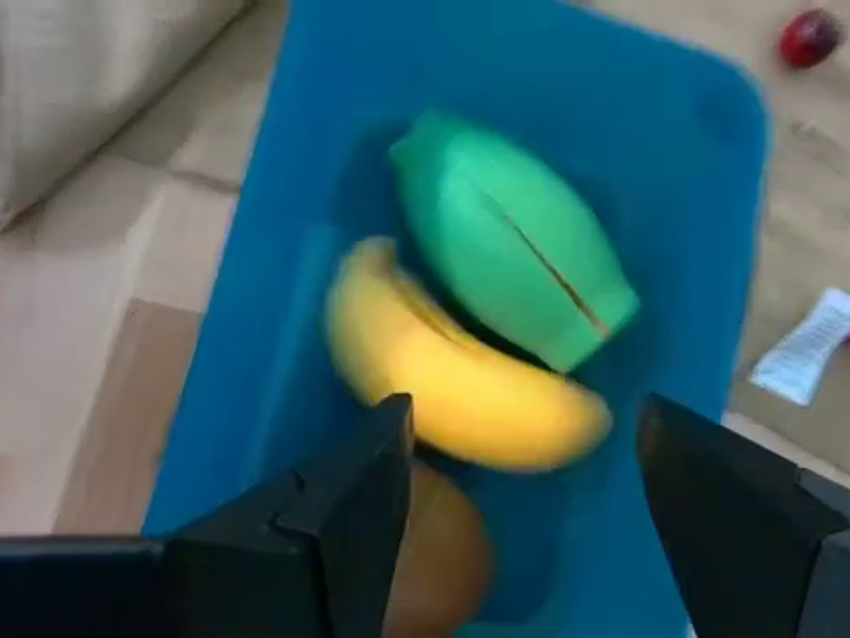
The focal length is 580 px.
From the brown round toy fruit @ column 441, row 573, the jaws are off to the right as seen in the photo.
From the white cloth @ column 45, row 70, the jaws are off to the right as seen in the photo.
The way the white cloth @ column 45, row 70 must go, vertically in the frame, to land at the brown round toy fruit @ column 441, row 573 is down.
